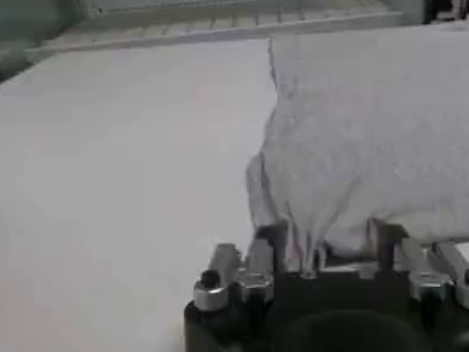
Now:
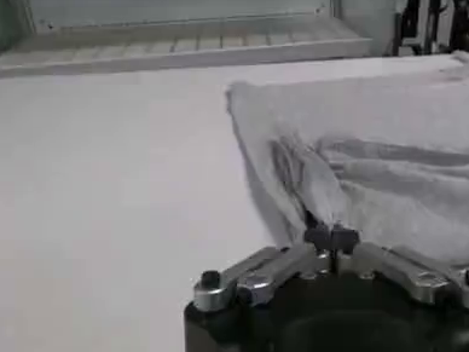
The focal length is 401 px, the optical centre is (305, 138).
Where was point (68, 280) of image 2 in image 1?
[127, 199]
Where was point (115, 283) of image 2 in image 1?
[164, 202]
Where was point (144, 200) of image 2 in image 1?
[186, 144]
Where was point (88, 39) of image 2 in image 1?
[135, 20]
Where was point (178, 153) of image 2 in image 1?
[215, 109]
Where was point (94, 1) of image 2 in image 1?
out of view
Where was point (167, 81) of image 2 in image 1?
[206, 52]
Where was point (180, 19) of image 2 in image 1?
[218, 0]
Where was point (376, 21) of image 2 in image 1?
out of view
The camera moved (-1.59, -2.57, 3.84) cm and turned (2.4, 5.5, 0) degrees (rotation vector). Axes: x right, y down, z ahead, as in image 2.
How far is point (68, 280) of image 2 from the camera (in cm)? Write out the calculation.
In image 1: (127, 199)
Lens distortion: small
Corrected for the turn = (127, 199) rotated by (-2.4, -5.5, 0) degrees = (77, 220)
Disparity in y = 220 - 280 = -60 px
Pixels from centre = 220 - 138 = 82 px
Depth = (focal length · move down - pixels from centre · move ahead) / disparity = (401 · (-2.57) - 82 · 3.84) / (-60) = (-1030.57 - 314.88) / (-60) = -1345.45 / (-60) = 22.4 cm
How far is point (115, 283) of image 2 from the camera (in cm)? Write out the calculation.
In image 1: (164, 202)
Lens distortion: small
Corrected for the turn = (164, 202) rotated by (-2.4, -5.5, 0) degrees = (118, 222)
Disparity in y = 222 - 283 = -61 px
Pixels from centre = 222 - 138 = 84 px
Depth = (focal length · move down - pixels from centre · move ahead) / disparity = (401 · (-2.57) - 84 · 3.84) / (-61) = (-1030.57 - 322.56) / (-61) = -1353.13 / (-61) = 22.2 cm
